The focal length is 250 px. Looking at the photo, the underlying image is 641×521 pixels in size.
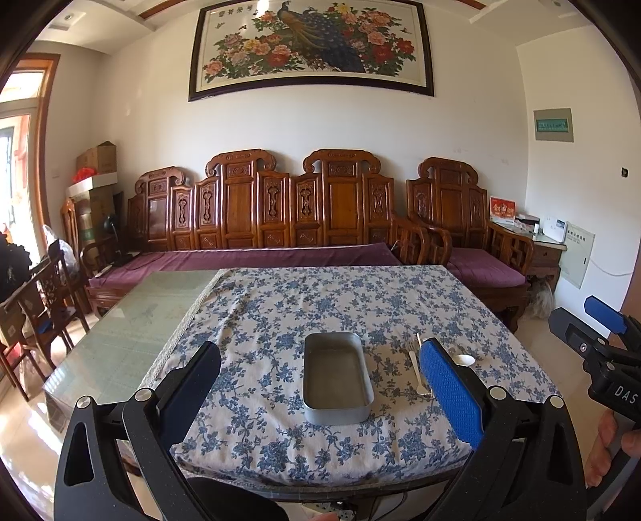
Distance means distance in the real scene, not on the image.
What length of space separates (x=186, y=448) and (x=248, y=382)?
20.3 cm

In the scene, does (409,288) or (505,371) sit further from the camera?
(409,288)

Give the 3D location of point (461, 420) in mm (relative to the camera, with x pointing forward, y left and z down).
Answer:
(69, -53, 55)

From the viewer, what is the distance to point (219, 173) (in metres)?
1.535

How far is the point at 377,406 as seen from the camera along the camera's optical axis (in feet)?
1.343

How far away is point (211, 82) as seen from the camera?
4.180ft

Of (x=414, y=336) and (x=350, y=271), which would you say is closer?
(x=414, y=336)

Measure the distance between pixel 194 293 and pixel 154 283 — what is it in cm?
26.2

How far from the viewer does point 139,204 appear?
1.560 meters

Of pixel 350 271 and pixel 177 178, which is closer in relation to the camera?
pixel 350 271

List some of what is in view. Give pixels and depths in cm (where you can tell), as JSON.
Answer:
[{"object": "rectangular metal tin", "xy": [337, 377], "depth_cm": 48.5}, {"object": "desk", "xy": [132, 321], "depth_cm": 63.1}, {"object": "cotton cloth", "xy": [321, 305], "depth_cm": 75.1}, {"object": "spoon bowl", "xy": [466, 360]}, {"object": "fork", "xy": [415, 369]}]

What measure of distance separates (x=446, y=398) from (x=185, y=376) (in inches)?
4.24

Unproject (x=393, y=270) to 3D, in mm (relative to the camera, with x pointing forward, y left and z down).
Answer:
(979, -300, -8)

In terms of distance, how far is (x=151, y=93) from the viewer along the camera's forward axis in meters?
1.258

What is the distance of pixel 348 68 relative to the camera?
1.267 metres

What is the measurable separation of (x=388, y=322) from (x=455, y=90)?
187.5 cm

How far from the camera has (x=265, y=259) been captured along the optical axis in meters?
1.435

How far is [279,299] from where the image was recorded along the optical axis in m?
0.786
